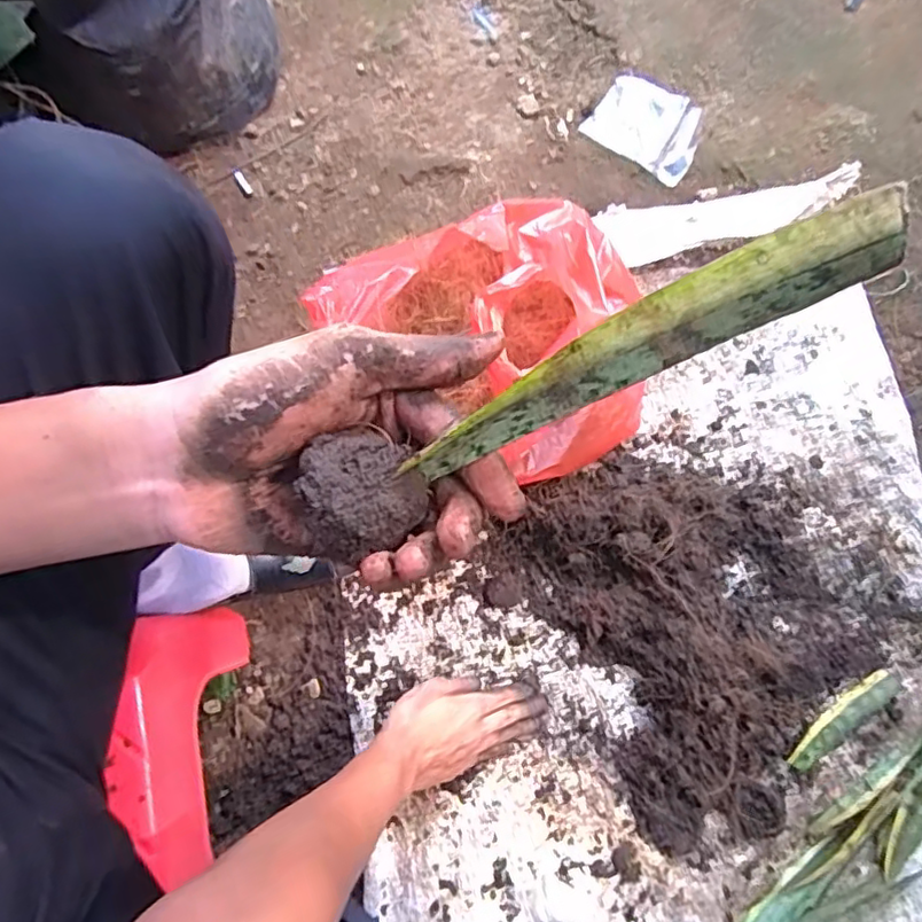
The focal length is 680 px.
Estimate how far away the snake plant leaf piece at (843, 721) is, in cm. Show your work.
Edges: (788, 764), (894, 674)
True size ≈ 13.7 cm
Size in pixels = sqrt((894 - 788)^2 + (764 - 674)^2) = 139 px
Distance = focal length * true size / size in pixels = 680 * 13.7 / 139 = 67.0 cm
